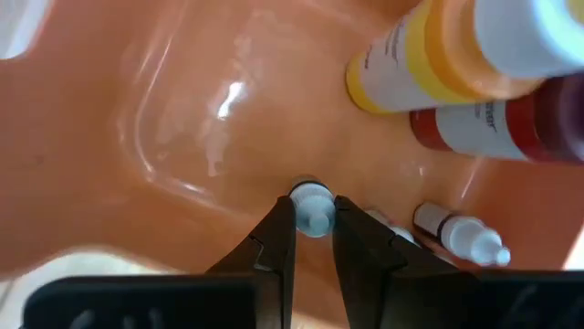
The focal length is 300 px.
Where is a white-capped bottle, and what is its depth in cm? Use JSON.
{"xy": [471, 240], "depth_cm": 12.1}
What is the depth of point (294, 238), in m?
0.077
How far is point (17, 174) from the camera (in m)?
0.087
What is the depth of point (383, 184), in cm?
15.5
